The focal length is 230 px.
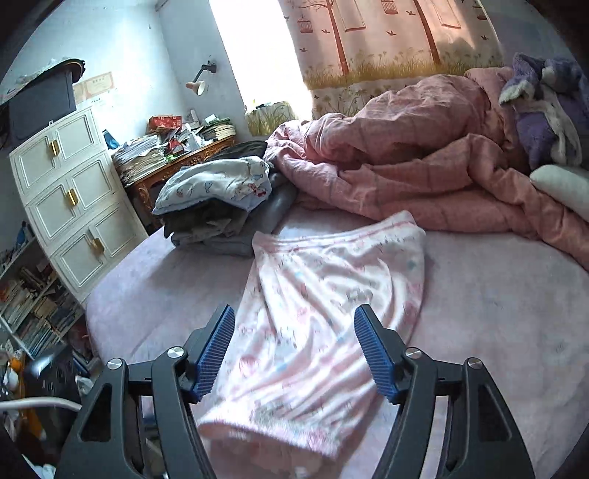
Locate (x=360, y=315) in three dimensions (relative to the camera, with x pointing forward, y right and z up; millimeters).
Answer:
(105, 33, -33)

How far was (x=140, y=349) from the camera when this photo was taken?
0.954 ft

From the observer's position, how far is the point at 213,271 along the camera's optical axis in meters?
0.43

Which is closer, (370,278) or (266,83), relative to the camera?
(370,278)

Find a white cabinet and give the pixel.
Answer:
(66, 199)

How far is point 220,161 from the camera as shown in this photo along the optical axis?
0.46m

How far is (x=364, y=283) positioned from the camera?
279mm

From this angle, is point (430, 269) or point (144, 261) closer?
point (430, 269)

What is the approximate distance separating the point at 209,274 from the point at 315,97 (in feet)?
3.95

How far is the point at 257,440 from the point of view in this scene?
125mm

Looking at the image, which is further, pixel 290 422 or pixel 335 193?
pixel 335 193

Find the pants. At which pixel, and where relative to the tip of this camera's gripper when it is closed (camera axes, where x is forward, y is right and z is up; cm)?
(331,294), offset (16.0, 4.7, -2.4)

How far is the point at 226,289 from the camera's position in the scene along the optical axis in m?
0.38

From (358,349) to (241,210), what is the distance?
355 mm

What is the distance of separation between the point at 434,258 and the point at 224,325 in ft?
1.04

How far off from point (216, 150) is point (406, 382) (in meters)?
1.68

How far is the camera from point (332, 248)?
36.5 cm

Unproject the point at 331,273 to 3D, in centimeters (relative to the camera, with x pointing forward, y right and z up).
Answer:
(32.4, 5.3, -3.6)

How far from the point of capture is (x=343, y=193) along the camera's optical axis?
1.419 ft
